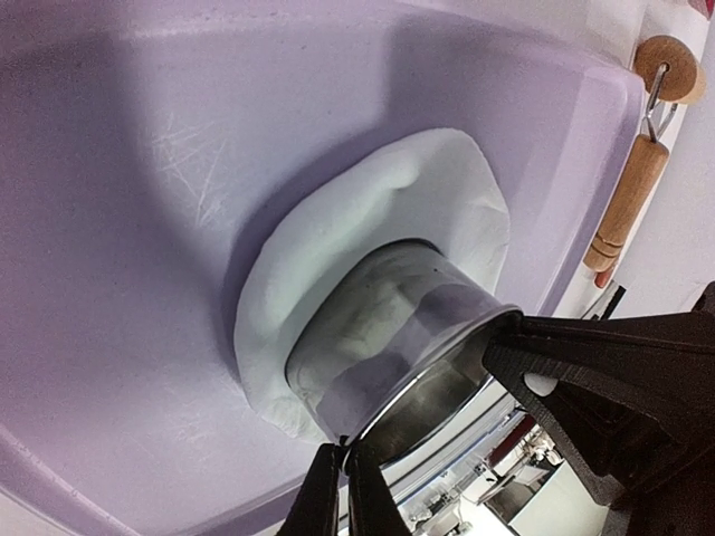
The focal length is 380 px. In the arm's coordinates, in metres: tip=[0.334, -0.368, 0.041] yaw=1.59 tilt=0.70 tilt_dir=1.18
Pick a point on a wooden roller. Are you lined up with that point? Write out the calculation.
Wooden roller: pixel (611, 228)
Spot straight below the gripper: (296, 390)
Error right in the picture ≈ 0.255 m
Error up in the picture ≈ -0.038 m, after correcting for the viewing angle (in raw pixels, the point is above the landing spot)
Picture right, in the arm's axes = (cos(yaw), sin(yaw)) = (cos(1.59), sin(1.59)) = (-0.019, 1.000)
Picture up, in the arm's axes = (-sin(yaw), cos(yaw)) = (-1.000, -0.019)
Move = error right × picture right + error up × picture up = 0.255 × (-0.019, 1.000) + (-0.038) × (-1.000, -0.019) = (0.033, 0.256) m
Goal = tip + move = (0.334, -0.368) + (0.033, 0.256) = (0.367, -0.112) m
Length of the move = √(0.033² + 0.256²) = 0.258 m
Lined up (within 0.02 m)? 0.258 ≥ 0.02, so no
